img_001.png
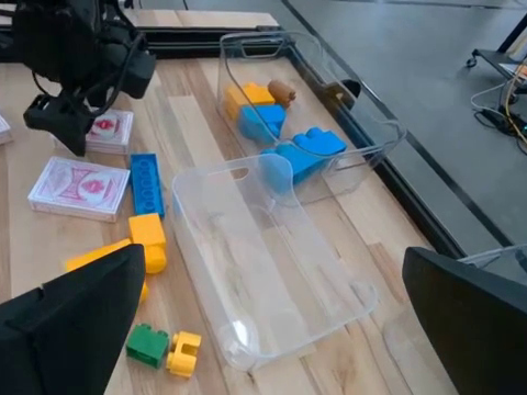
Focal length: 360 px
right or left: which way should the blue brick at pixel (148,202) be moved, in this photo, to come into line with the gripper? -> right
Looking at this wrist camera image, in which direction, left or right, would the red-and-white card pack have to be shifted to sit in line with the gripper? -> right
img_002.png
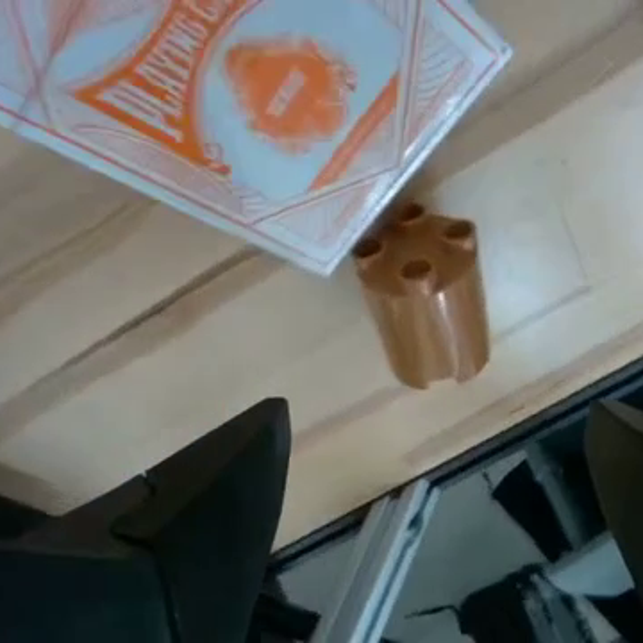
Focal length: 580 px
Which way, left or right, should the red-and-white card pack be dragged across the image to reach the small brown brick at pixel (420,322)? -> right
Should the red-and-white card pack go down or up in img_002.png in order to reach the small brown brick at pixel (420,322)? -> down
